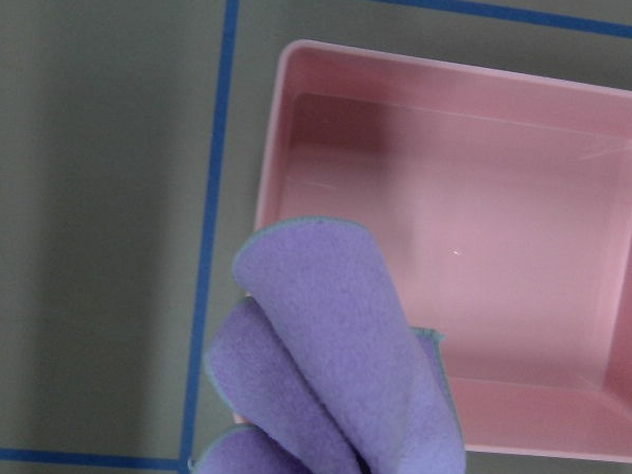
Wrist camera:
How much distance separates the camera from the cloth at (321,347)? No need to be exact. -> That's 13 cm.
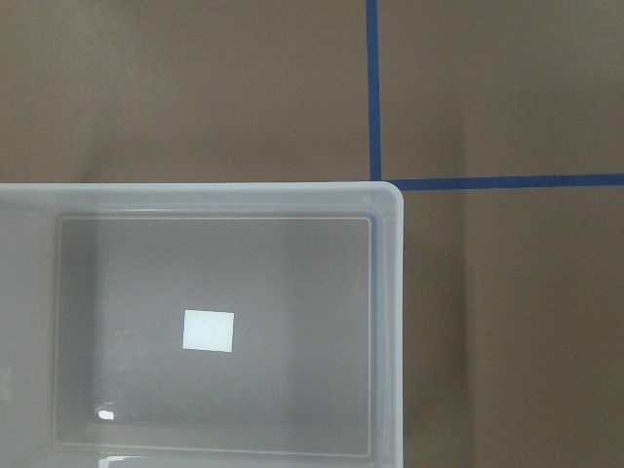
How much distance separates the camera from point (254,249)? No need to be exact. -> That's 41 cm.
